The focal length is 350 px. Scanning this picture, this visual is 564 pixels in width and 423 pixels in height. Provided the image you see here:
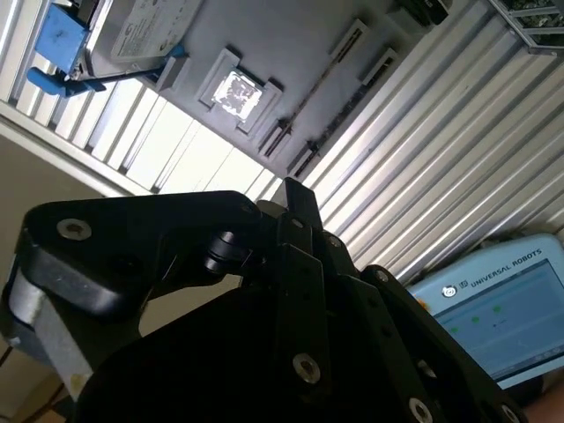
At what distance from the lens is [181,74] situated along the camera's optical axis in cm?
32.1

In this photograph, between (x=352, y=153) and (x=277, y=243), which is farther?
(x=352, y=153)

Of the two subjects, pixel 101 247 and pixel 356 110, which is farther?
pixel 356 110

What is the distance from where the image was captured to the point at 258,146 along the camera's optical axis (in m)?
0.350

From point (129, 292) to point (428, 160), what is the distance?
0.358m

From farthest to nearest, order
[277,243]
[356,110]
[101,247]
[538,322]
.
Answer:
[538,322]
[356,110]
[277,243]
[101,247]

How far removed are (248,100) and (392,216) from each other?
0.205 m

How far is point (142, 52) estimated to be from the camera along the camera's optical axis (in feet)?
0.802

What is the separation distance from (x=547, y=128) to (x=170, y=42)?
1.209 feet

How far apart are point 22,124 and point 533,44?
19.49 inches

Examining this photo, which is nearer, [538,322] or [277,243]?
[277,243]

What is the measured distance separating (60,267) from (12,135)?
388 millimetres

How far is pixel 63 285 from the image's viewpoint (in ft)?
0.218

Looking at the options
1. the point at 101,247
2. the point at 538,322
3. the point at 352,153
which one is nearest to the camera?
the point at 101,247

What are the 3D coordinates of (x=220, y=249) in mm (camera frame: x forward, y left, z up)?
(104, 18, -12)

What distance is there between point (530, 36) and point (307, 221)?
0.992 feet

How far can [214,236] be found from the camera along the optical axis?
10.1 cm

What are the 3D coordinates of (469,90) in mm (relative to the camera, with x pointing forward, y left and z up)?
(332, -181, 116)

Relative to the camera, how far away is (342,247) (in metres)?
0.126

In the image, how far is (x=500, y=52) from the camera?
1.038 ft

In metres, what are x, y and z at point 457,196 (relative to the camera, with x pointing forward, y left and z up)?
(0.384, -0.195, 0.015)

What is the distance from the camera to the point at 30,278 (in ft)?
0.224

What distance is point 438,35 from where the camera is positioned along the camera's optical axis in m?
0.311
